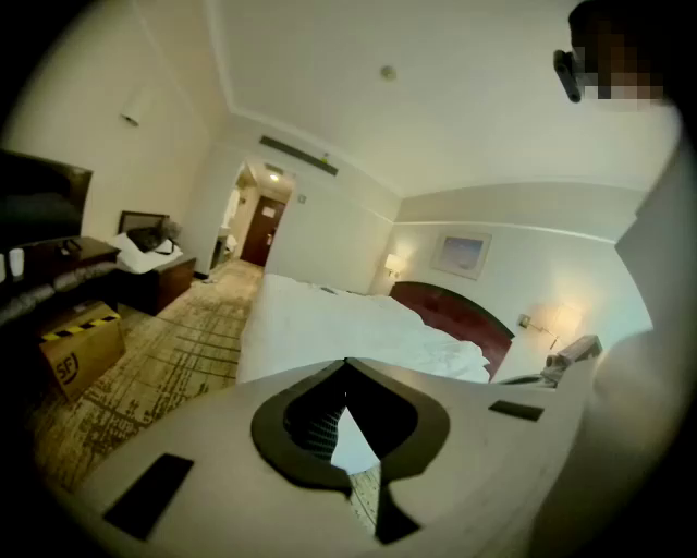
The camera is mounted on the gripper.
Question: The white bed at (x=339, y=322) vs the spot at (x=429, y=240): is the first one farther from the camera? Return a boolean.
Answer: False

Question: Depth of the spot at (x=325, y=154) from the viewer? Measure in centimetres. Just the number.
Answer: 252.2

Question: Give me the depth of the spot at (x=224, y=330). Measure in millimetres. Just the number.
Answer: 1451

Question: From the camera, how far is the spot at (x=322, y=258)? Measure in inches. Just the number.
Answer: 118.3

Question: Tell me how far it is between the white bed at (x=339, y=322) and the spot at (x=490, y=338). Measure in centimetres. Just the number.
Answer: 164.3

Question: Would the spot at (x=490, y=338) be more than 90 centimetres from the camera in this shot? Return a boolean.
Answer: True

